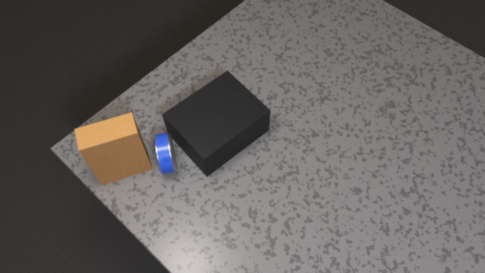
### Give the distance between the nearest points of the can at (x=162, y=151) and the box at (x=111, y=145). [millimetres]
18

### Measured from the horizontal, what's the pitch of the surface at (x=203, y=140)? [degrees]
0

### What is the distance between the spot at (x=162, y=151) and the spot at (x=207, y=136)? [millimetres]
95

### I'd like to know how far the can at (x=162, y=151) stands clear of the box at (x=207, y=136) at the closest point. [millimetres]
8

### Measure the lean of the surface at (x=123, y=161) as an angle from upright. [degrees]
0

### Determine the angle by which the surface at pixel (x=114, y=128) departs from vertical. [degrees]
90

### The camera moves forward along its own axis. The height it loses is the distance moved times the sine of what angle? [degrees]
59

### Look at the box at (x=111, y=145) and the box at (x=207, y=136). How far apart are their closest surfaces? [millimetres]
60

